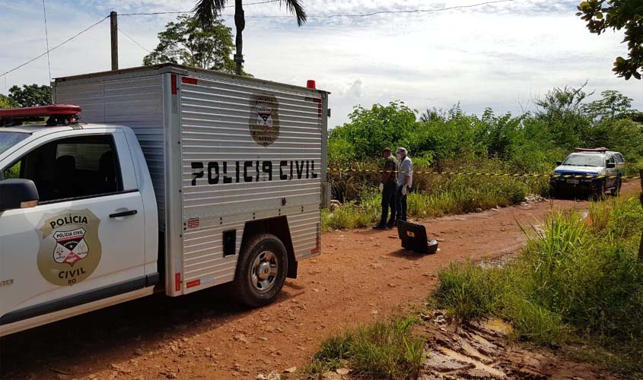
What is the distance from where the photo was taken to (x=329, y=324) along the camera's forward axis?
5.46 m

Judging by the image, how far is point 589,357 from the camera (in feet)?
15.2

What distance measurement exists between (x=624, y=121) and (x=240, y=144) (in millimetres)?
30178

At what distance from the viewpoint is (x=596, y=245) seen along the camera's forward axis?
23.3 feet

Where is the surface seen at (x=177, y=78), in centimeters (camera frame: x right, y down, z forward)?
(-134, -104, 474)

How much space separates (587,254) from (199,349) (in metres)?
5.03

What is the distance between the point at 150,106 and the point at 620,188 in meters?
21.1

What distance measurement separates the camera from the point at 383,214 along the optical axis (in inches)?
438

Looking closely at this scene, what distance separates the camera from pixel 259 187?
5695mm

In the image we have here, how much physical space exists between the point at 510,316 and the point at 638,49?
10.7 ft

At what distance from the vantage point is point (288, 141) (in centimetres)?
614

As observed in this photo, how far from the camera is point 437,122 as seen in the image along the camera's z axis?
20.0 m

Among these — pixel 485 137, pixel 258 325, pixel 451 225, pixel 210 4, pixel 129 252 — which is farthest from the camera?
pixel 485 137

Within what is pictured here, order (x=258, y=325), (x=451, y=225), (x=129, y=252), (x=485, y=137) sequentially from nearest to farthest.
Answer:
(x=129, y=252) → (x=258, y=325) → (x=451, y=225) → (x=485, y=137)

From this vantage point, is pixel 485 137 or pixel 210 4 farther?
pixel 485 137

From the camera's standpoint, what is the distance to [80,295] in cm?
409

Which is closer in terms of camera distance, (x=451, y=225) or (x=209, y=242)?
(x=209, y=242)

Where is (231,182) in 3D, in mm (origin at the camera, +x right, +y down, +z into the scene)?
(-947, -84, 5363)

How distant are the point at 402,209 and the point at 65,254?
8391 millimetres

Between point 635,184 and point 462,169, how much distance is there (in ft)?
44.7

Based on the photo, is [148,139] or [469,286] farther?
[469,286]

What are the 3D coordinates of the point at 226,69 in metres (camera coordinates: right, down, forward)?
(-4.28, -5.42, 22.88)

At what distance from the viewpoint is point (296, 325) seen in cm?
543
